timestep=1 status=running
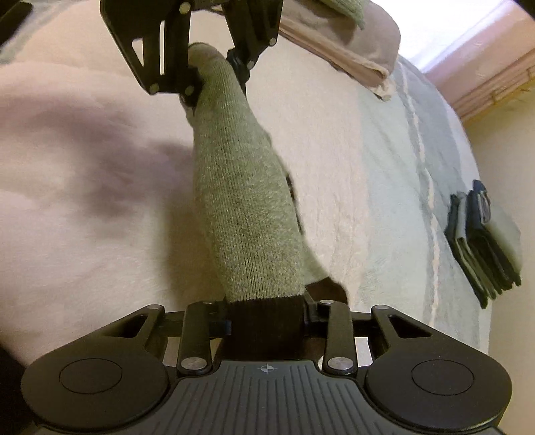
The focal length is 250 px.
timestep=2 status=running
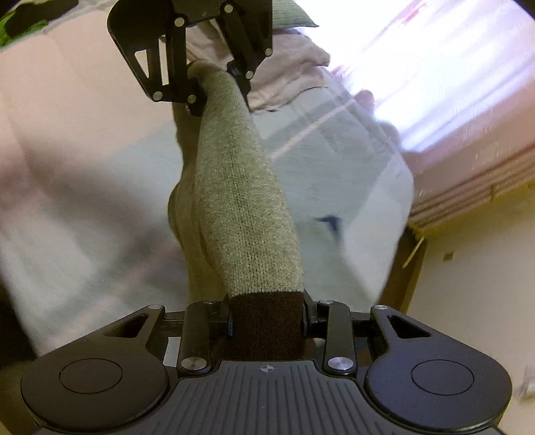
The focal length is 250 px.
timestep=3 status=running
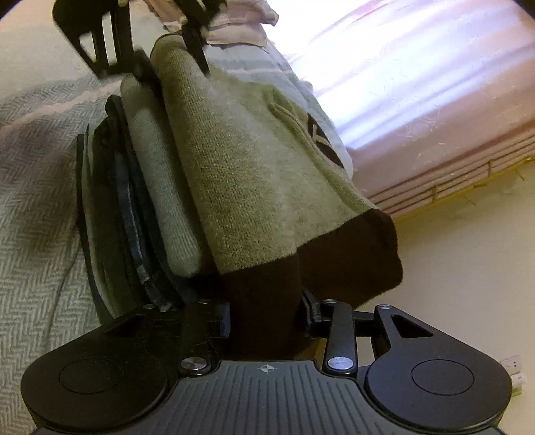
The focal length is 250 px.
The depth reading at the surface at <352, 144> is 163 cm.
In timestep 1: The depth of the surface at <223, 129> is 12 cm.
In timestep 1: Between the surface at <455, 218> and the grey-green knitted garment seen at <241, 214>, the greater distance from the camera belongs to the surface at <455, 218>.
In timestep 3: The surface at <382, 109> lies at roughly 139 cm from the camera.
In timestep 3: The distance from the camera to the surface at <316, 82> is 146 cm.
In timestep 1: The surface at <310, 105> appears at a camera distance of 45 cm.
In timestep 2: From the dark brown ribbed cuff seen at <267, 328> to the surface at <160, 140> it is 61 cm.
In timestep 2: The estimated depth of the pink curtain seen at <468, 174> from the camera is 129 cm.
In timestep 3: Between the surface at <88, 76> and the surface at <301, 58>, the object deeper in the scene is the surface at <301, 58>.
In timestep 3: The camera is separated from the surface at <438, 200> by 149 cm.
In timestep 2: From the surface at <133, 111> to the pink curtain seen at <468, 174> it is 196 cm.
